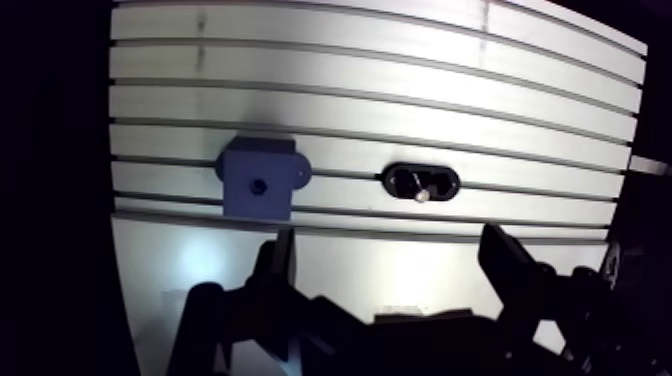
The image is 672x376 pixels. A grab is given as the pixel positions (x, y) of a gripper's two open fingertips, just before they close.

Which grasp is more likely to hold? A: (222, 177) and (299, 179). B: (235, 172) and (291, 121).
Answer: A

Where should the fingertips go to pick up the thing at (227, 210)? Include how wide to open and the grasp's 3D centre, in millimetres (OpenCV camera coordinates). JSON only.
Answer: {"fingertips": [[221, 174], [300, 179]], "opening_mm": 90, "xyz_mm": [-69, -17, 431]}

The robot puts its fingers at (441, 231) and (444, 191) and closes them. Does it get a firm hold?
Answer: No

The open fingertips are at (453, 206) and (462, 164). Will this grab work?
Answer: No

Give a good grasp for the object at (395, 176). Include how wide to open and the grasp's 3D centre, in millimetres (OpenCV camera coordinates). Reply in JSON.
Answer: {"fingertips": [[423, 205], [426, 163]], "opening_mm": 56, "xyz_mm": [128, -9, 467]}

